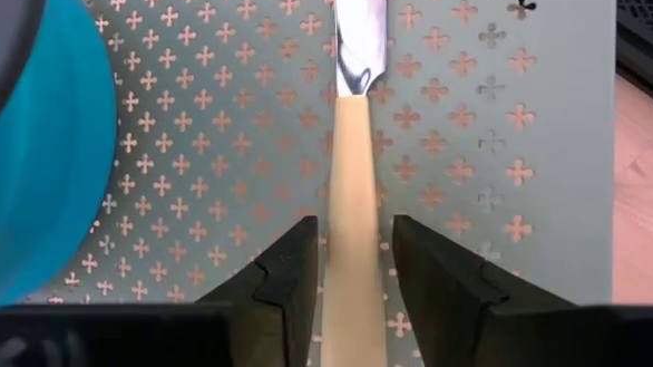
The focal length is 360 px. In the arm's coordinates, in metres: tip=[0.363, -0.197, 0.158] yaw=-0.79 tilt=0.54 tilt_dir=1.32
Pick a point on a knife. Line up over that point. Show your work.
Knife: at (353, 177)
Where the gripper would land: (354, 229)
Error right in the picture: about 0.001 m
Error up in the picture: about 0.016 m
Picture right, in the arm's axes = (cos(yaw), sin(yaw)) = (cos(-0.79), sin(-0.79)) = (0.704, -0.710)
Picture up, in the arm's axes = (-sin(yaw), cos(yaw)) = (0.710, 0.704)
Move = error right * picture right + error up * picture up = 0.001 * (0.704, -0.710) + 0.016 * (0.710, 0.704) = (0.012, 0.011) m
Target = tip + move = (0.363, -0.197) + (0.012, 0.011) = (0.375, -0.186) m
Distance to move = sqrt(0.012^2 + 0.011^2) = 0.016 m
Lined up already (within 0.02 m)? 0.016 < 0.02, so yes
